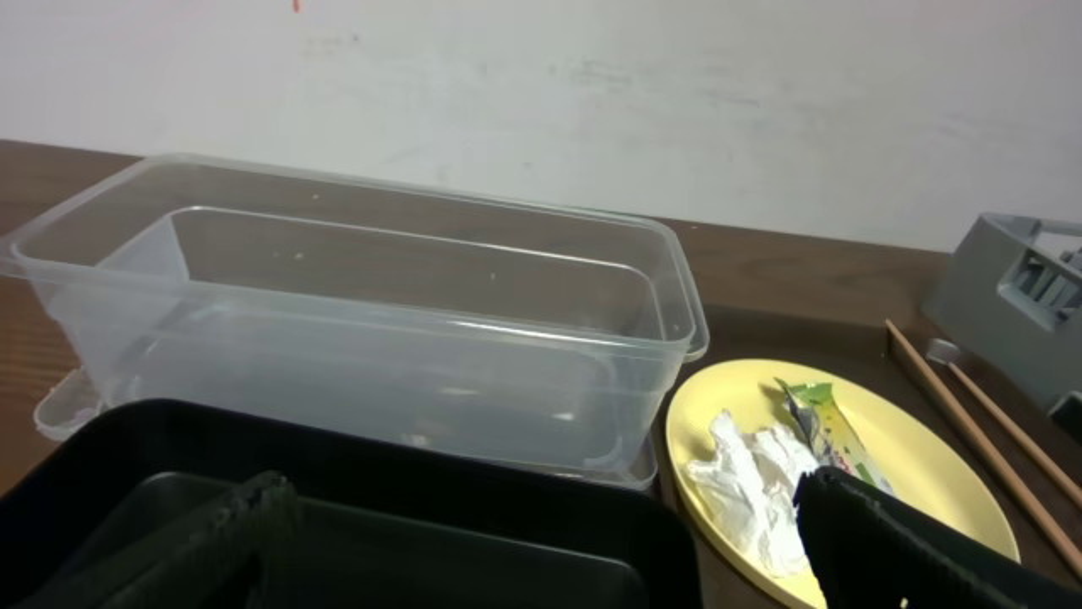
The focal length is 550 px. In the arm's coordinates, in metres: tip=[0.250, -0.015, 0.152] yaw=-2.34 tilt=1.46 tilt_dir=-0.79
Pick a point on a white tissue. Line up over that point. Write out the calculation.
White tissue: at (749, 479)
Spot straight below the gripper: below the picture
Gap right in the picture ≈ 0.126 m
Gap up in the picture ≈ 0.124 m
Picture right, in the arm's axes = (cos(yaw), sin(yaw)) = (cos(-2.34), sin(-2.34)) = (-0.696, -0.718)
Picture up, in the arm's axes = (-sin(yaw), cos(yaw)) = (0.718, -0.696)
Move = gap right × picture right + gap up × picture up = 0.126 × (-0.696, -0.718) + 0.124 × (0.718, -0.696) = (0.001, -0.177) m
New position = tip + move = (0.250, -0.015) + (0.001, -0.177) = (0.251, -0.192) m
Distance to move = √(0.001² + (-0.177)²) = 0.177 m
Lined up before the move (within 0.02 m)? 0.177 ≥ 0.02, so no
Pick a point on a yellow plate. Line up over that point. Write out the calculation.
Yellow plate: at (937, 484)
Spot straight below the gripper: below the picture
Gap right in the picture ≈ 0.261 m
Gap up in the picture ≈ 0.153 m
Picture right, in the arm's axes = (cos(yaw), sin(yaw)) = (cos(-2.34), sin(-2.34)) = (-0.696, -0.718)
Picture up, in the arm's axes = (-sin(yaw), cos(yaw)) = (0.718, -0.696)
Move = gap right × picture right + gap up × picture up = 0.261 × (-0.696, -0.718) + 0.153 × (0.718, -0.696) = (-0.072, -0.294) m
New position = tip + move = (0.250, -0.015) + (-0.072, -0.294) = (0.178, -0.309) m
Distance to move = √((-0.072)² + (-0.294)²) = 0.303 m
Lined up before the move (within 0.02 m)? 0.303 ≥ 0.02, so no
